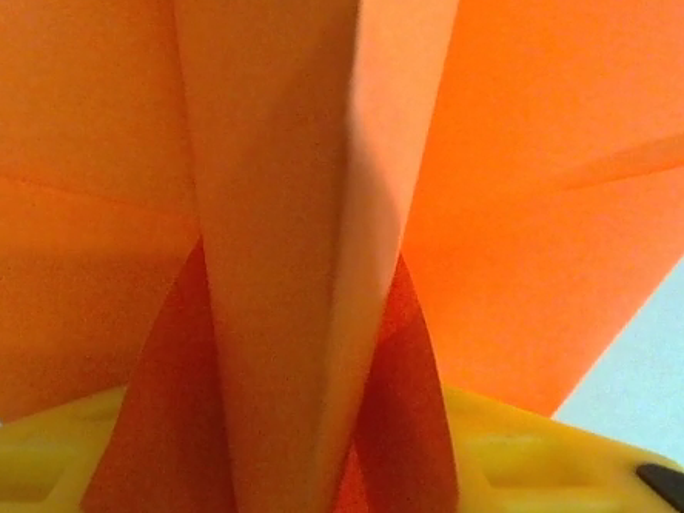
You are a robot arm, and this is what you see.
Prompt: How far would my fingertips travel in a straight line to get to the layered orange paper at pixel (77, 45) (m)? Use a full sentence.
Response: The gap between the jaw tips and the layered orange paper is about 0.060m.

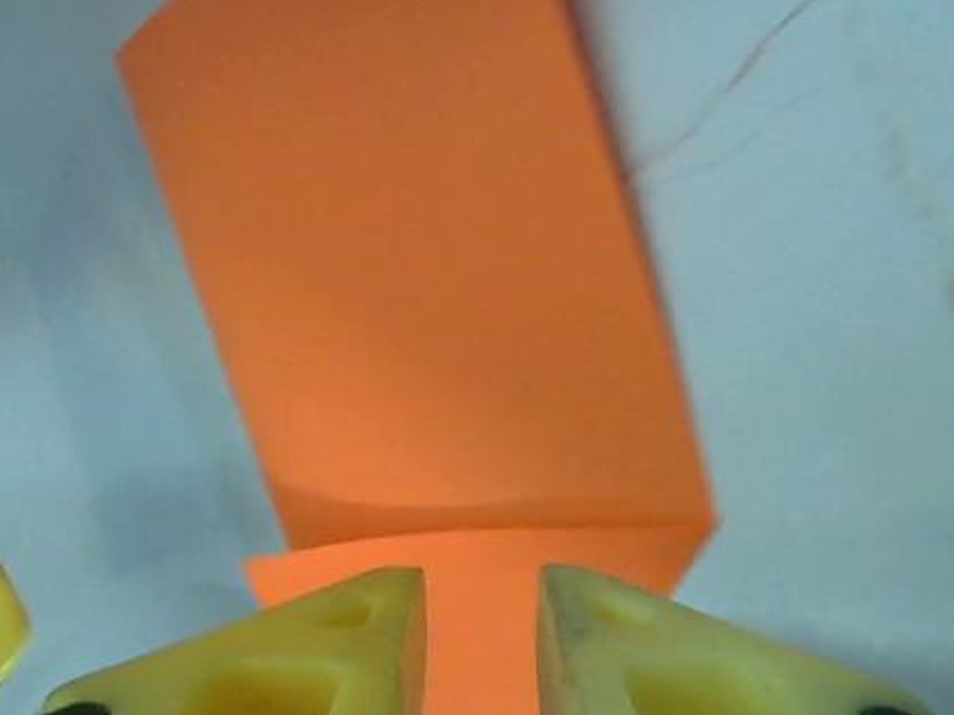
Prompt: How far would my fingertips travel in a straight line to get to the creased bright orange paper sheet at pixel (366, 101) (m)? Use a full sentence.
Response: The gap between the jaw tips and the creased bright orange paper sheet is about 0.084m.

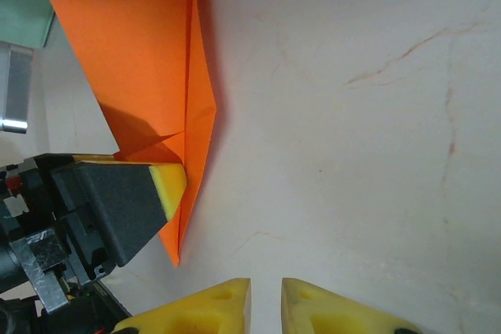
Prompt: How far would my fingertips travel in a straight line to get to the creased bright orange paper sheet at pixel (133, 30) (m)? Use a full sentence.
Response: The gap between the jaw tips and the creased bright orange paper sheet is about 0.153m.

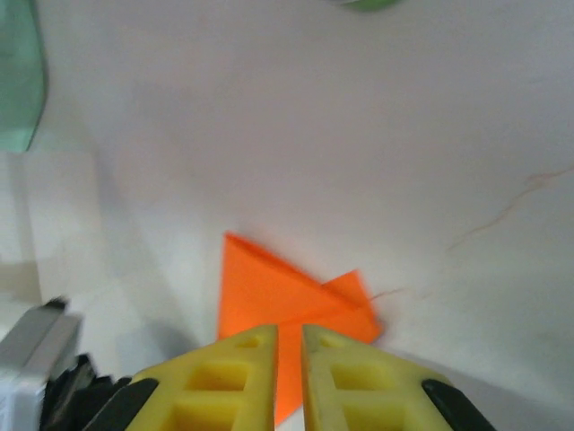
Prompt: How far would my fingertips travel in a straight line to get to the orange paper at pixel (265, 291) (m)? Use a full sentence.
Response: The gap between the jaw tips and the orange paper is about 0.071m.

